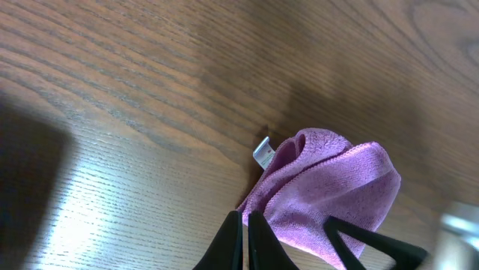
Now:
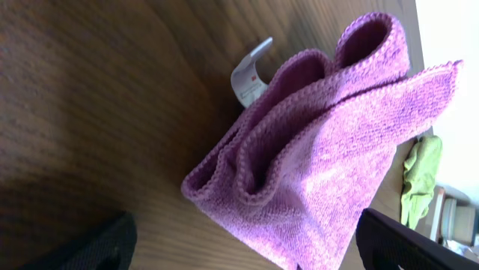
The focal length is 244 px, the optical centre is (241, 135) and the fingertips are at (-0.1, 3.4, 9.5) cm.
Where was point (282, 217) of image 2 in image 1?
[284, 228]
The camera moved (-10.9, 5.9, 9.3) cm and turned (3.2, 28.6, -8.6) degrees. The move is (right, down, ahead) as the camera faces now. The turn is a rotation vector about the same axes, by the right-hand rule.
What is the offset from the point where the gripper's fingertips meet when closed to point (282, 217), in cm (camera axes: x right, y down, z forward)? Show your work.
Match in image 1: (284, 228)
Lens distortion: small
With the camera's turn undone = (284, 228) rotated by (-3.2, -28.6, 8.6) degrees = (142, 246)
Disparity in x = 142 − 282 = -140 px
Pixels from centre = 142 − 241 = -99 px
Depth = (focal length × move right − pixels from centre × move ahead) / disparity = (244 × (-10.9) − (-99) × 9.3) / (-140) = (-2659.6 − (-920.7)) / (-140) = -1738.9 / (-140) = 12.4 cm
Right of the camera = (x − centre x) × depth / focal length = (282 − 241) × 12.4 / 244 = 2.1 cm
Down from the camera = (y − centre y) × depth / focal length = (217 − 135) × 12.4 / 244 = 4.2 cm
From the fingertips = (right, down, depth) − fingertips = (2.1, 4.2, 12.4) − (-0.1, 3.4, 9.5) = (2.2, 0.8, 2.9) cm
Between the fingers? no
